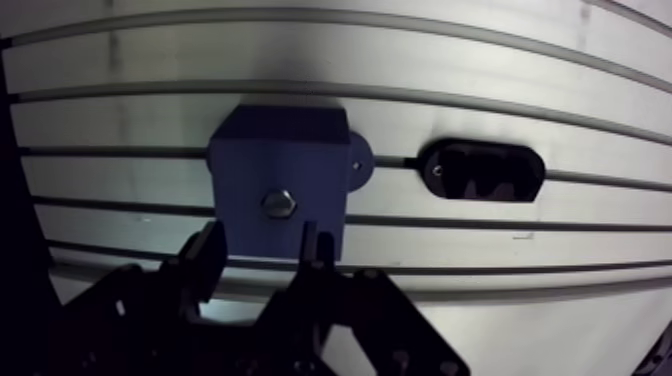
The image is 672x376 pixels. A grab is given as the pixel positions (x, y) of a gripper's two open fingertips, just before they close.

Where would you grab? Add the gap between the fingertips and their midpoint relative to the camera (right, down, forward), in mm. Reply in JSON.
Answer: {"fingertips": [[486, 134], [486, 201]], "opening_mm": 56, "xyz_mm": [115, -22, 268]}

